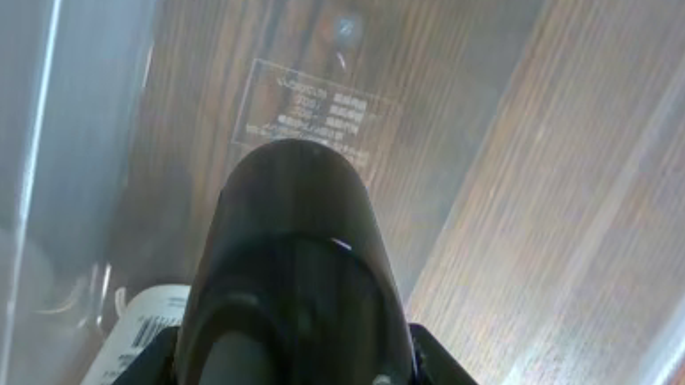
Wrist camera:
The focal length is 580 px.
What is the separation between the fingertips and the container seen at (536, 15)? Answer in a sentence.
The Euclidean distance from the gripper fingertips to the container is 0.132 m.
